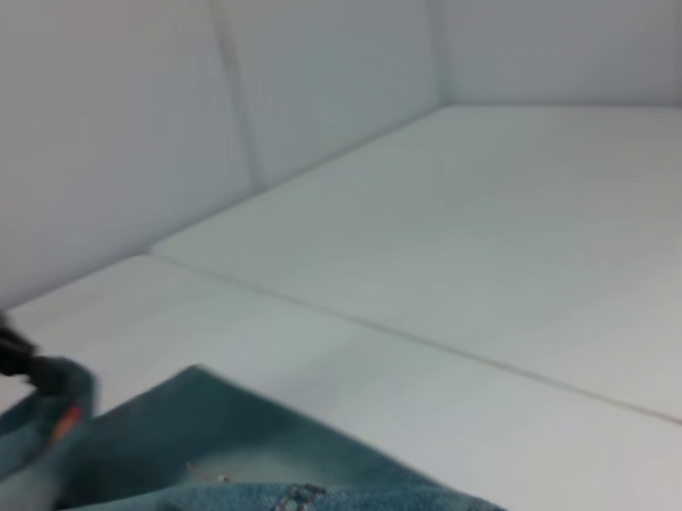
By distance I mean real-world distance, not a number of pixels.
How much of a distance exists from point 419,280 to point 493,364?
17.3cm

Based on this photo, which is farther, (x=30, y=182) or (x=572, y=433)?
(x=30, y=182)

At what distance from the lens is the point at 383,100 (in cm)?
118.5

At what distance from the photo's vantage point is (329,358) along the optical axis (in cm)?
64.7

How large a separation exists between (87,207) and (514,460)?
64.1cm

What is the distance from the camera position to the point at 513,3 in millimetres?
1115

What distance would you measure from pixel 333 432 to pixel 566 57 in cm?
74.2

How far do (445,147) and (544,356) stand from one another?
578 mm

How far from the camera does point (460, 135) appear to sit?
1146 millimetres

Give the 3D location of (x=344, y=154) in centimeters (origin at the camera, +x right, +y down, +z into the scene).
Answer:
(0.5, -15.0, 116.6)

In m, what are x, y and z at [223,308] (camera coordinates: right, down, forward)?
(-0.118, 0.053, 0.785)

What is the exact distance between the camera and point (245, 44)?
1.017 meters

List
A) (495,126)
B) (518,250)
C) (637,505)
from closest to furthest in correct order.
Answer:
(637,505)
(518,250)
(495,126)

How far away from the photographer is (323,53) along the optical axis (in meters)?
1.096

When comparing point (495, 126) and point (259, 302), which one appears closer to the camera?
point (259, 302)

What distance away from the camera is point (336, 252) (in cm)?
85.4

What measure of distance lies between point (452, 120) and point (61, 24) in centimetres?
59.7

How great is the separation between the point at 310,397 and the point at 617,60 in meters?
0.692

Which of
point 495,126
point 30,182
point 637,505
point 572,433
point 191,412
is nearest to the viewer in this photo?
point 637,505

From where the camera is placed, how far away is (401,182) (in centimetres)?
101.9

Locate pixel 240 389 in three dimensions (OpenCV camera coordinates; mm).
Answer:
(-80, 106, 622)

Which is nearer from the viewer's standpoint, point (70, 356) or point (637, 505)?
point (637, 505)

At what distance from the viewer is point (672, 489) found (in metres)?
0.434
